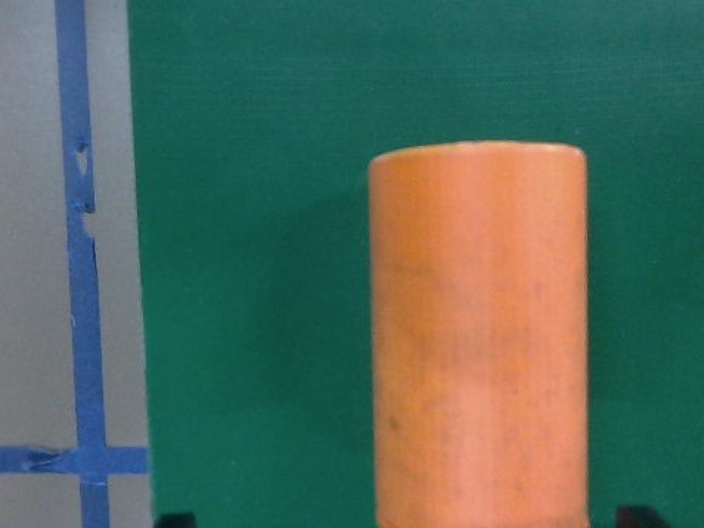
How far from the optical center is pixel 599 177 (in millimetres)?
165

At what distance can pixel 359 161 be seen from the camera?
0.166 m

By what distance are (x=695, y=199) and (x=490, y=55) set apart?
6.0cm

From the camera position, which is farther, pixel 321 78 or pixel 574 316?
pixel 321 78

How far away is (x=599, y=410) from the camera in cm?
16.8

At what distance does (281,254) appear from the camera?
0.548 ft

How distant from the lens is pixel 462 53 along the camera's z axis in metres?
0.164

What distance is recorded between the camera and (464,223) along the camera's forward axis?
0.134 m

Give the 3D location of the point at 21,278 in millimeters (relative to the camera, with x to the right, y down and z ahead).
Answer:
(-115, 5, 239)

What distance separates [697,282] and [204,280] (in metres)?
0.119

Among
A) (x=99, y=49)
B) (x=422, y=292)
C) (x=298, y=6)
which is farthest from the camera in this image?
(x=99, y=49)

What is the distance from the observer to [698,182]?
165 mm

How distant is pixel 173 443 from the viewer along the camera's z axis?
169 millimetres

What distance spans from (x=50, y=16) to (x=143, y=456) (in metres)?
0.155

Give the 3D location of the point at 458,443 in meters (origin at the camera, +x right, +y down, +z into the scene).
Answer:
(0.021, 0.036, 0.135)

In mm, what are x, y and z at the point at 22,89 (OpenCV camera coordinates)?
(-112, -60, 236)

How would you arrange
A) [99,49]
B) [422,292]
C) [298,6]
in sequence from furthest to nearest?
[99,49], [298,6], [422,292]

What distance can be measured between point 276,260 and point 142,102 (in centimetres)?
4.9

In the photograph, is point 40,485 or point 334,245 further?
point 40,485

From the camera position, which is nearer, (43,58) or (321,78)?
(321,78)

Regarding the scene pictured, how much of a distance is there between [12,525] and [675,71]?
10.04 inches

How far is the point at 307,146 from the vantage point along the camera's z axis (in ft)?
0.543

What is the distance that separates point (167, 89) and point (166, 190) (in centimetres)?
2.4
